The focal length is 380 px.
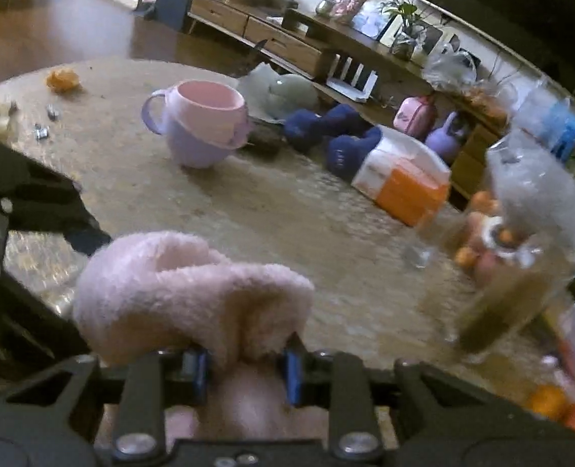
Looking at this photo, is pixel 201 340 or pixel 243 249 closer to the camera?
pixel 201 340

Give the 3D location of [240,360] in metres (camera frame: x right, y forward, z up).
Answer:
(-0.014, 0.114, -0.040)

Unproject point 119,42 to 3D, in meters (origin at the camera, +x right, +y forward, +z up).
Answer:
(-1.070, 2.073, 1.274)

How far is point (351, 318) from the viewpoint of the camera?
390 mm

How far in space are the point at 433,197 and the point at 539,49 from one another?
151.7cm

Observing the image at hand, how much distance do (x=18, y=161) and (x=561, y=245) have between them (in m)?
0.456

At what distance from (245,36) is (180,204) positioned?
80.31 inches

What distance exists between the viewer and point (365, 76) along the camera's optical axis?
193.6cm

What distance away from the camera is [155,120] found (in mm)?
473

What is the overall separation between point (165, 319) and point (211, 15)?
8.492 ft

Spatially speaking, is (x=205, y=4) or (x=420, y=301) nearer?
(x=420, y=301)

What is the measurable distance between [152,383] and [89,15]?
129.60 inches

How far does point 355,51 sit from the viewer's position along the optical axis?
6.177 feet

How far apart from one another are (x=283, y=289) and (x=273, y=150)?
46.4 cm

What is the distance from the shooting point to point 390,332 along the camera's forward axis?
1.298 ft

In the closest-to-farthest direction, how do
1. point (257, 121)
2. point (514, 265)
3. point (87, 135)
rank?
1. point (514, 265)
2. point (87, 135)
3. point (257, 121)

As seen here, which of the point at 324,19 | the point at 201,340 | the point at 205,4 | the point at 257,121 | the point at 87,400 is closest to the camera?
the point at 87,400

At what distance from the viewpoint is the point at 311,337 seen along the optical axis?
0.355 m

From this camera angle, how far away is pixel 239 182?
491mm

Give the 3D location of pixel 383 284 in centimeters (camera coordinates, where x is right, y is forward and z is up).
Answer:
(11.7, 44.7, -6.2)

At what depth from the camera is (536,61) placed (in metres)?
1.357

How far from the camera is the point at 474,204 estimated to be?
21.73 inches

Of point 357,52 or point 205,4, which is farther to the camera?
point 205,4
